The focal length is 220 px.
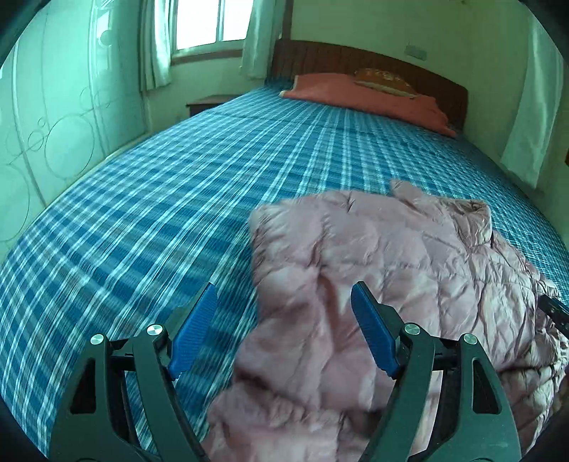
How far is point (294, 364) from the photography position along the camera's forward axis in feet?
0.39

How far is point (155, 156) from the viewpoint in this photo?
377 mm

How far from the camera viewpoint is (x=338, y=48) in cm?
106.9

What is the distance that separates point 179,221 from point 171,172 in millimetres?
140

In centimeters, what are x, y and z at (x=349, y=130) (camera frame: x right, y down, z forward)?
(20.0, -30.8, 60.0)

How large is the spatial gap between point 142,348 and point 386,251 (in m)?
0.19

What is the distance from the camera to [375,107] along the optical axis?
95.7 cm

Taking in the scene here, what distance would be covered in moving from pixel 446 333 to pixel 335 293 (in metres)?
0.10

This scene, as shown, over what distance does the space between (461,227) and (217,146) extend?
460mm

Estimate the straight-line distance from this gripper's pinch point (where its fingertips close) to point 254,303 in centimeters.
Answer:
6.1

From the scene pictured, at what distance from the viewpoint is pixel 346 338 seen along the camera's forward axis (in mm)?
129

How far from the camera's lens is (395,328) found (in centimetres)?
7.2

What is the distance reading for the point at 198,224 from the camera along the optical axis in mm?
243

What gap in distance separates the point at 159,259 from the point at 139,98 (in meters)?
2.47

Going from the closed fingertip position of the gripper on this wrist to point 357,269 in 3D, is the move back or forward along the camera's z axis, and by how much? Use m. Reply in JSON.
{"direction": "forward", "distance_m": 0.035}

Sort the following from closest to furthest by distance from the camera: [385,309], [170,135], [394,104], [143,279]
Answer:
[385,309] < [143,279] < [170,135] < [394,104]

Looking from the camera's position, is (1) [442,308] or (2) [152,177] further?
(2) [152,177]

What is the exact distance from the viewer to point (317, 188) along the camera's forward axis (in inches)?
12.75

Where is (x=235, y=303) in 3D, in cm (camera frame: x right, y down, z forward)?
(-4.1, 6.1, 17.8)

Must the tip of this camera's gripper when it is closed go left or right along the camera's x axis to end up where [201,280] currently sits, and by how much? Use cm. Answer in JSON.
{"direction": "left", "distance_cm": 7.6}

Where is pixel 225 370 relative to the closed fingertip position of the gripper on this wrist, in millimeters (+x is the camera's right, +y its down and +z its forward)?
(-42, 67, 4)

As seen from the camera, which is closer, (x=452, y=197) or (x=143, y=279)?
(x=143, y=279)

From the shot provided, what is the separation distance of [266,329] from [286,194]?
0.671 ft

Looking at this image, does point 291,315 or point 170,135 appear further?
point 170,135

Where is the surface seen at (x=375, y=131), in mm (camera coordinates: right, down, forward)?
(308, -339, 645)

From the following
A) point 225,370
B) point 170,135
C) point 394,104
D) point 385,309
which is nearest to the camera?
point 385,309

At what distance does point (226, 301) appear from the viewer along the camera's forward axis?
0.583 feet
